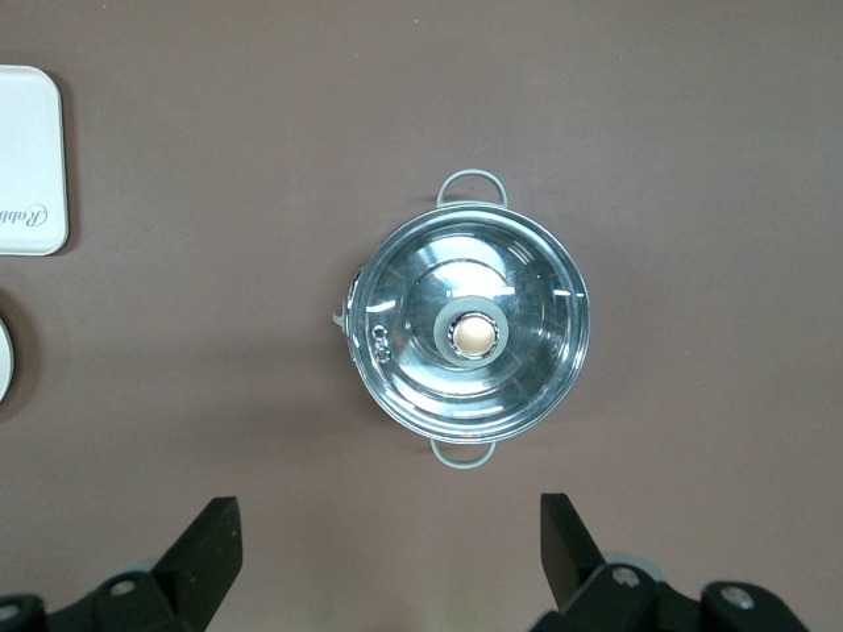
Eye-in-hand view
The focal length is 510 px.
Q1. Required end-effector translation to the pot at (468, 331)?
A. left: 53 mm, up: 13 mm, forward: 302 mm
B. right: 53 mm, up: 13 mm, forward: 302 mm
A1. B.

